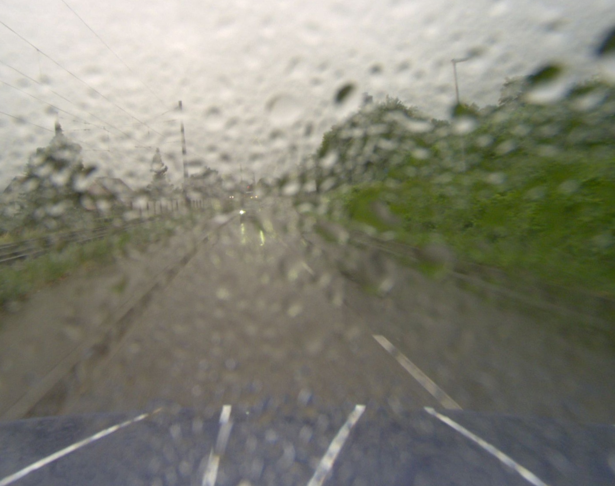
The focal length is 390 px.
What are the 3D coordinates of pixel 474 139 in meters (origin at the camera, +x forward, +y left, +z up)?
(23.01, -8.56, 5.64)

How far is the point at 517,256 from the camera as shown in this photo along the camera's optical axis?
8403 millimetres

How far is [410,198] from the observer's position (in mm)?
16250

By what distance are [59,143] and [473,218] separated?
87.9ft

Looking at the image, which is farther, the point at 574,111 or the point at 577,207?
the point at 574,111

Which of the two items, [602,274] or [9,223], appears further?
[9,223]

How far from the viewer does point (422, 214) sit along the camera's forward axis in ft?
43.9

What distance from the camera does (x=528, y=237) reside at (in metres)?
8.30

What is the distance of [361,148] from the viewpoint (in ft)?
162

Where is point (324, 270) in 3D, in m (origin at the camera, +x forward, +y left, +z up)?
(9.96, -0.28, -0.64)

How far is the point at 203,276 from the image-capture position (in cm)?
873

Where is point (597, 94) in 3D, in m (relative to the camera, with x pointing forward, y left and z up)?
(15.26, -9.47, 5.11)

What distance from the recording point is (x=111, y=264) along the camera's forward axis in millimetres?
9670

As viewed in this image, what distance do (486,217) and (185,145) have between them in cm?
2118

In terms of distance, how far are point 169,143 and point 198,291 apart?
2188cm

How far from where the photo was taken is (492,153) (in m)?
20.4

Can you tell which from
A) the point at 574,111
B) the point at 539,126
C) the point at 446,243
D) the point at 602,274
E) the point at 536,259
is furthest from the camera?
the point at 539,126

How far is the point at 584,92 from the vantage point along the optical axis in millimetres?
17959

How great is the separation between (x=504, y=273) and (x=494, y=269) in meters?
0.39

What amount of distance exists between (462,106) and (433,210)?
17.5 feet

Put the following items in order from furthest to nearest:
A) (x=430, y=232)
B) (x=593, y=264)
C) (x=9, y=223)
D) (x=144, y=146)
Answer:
(x=9, y=223) → (x=144, y=146) → (x=430, y=232) → (x=593, y=264)

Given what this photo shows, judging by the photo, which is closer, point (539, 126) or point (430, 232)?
point (430, 232)

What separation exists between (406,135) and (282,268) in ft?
154
